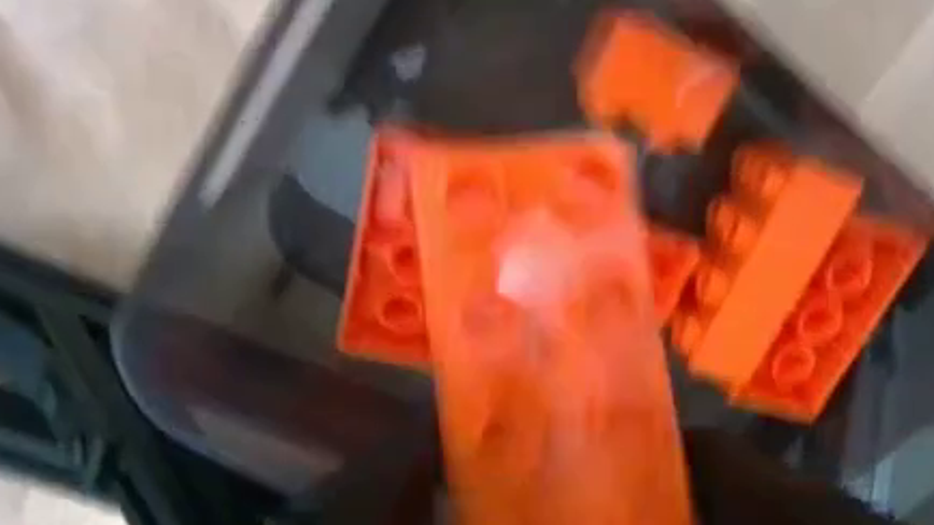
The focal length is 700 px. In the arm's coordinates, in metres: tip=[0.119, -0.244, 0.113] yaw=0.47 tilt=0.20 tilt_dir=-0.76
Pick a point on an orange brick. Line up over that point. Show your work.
Orange brick: pixel (560, 388)
Going straight down, the gripper lands at: (552, 463)
Error right in the image ≈ -0.001 m
Error up in the image ≈ 0.018 m
Image right, in the arm's axes = (cos(yaw), sin(yaw)) = (cos(0.47), sin(0.47)) = (0.892, 0.453)
Image up, in the arm's axes = (-sin(yaw), cos(yaw)) = (-0.453, 0.892)
Move = error right × image right + error up × image up = -0.001 × (0.892, 0.453) + 0.018 × (-0.453, 0.892) = (-0.009, 0.016) m
Target = tip + move = (0.119, -0.244) + (-0.009, 0.016) = (0.110, -0.228) m
Distance to move = √((-0.009)² + 0.016²) = 0.018 m
Lined up before moving (within 0.02 m)? 0.018 < 0.02, so yes
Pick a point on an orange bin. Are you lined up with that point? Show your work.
Orange bin: pixel (224, 358)
Going straight down, the gripper lands at: (552, 463)
Error right in the image ≈ -0.066 m
Error up in the image ≈ -0.010 m (as if seen from straight overhead; perspective puts the point's pixel above the landing spot)
Image right, in the arm's axes = (cos(yaw), sin(yaw)) = (cos(0.47), sin(0.47)) = (0.892, 0.453)
Image up, in the arm's axes = (-sin(yaw), cos(yaw)) = (-0.453, 0.892)
Move = error right × image right + error up × image up = -0.066 × (0.892, 0.453) + (-0.010) × (-0.453, 0.892) = (-0.054, -0.039) m
Target = tip + move = (0.119, -0.244) + (-0.054, -0.039) = (0.065, -0.283) m
Distance to move = √((-0.054)² + (-0.039)²) = 0.067 m
Lined up (within 0.02 m)? 0.067 ≥ 0.02, so no
